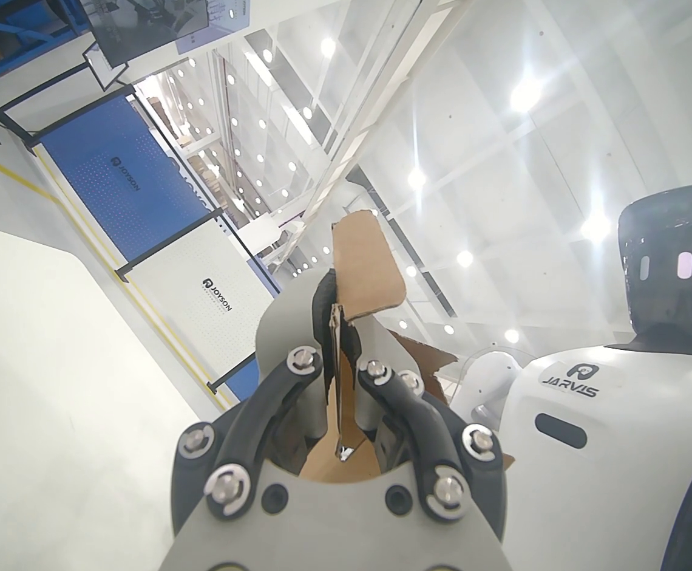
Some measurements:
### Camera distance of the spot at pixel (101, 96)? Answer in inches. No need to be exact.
Roughly 105 in.

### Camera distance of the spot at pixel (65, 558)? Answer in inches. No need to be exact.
Roughly 7 in.

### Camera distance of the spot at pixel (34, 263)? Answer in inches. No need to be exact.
Roughly 16 in.

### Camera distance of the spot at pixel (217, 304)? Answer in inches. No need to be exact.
Roughly 115 in.

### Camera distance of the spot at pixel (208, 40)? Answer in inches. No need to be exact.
Roughly 112 in.

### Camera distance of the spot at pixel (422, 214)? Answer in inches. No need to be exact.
Roughly 205 in.

